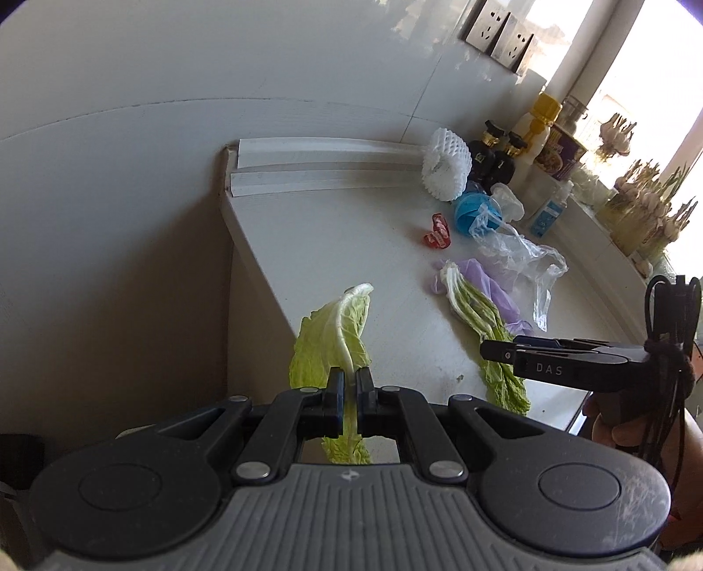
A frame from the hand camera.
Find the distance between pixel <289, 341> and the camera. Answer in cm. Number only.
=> 26.6
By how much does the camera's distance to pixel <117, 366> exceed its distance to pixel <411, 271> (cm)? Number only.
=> 9.6
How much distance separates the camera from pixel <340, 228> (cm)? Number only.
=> 36.2
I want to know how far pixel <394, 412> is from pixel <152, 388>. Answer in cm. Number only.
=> 64.7
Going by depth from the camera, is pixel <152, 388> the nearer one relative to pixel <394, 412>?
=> No
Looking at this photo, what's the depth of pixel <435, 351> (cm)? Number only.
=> 29.5
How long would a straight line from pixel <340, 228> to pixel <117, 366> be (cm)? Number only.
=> 45.6
